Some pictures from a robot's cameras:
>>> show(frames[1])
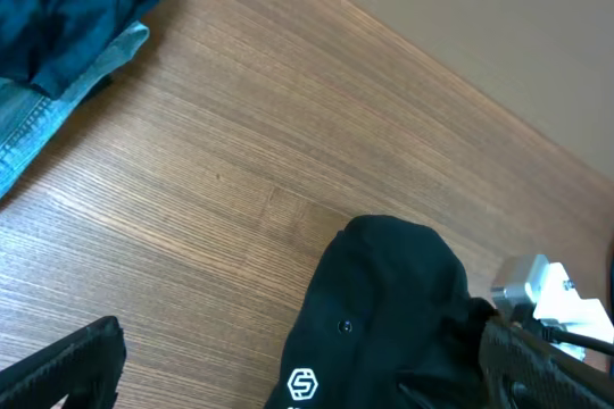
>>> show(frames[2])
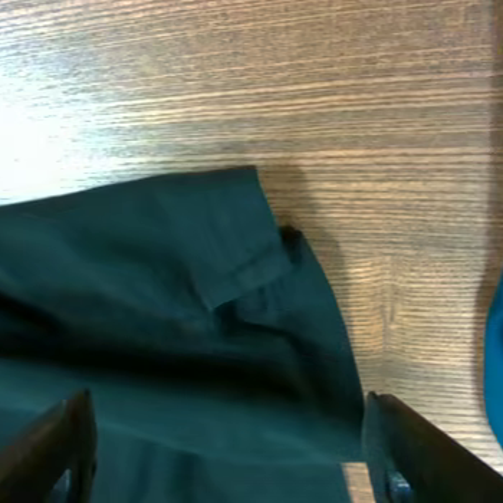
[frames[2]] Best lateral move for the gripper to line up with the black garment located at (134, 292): left.
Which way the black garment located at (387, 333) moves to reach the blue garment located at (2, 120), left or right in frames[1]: left.
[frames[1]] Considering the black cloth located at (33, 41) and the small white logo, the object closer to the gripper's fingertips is the small white logo.
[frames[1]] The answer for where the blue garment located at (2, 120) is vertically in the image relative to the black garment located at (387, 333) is up.
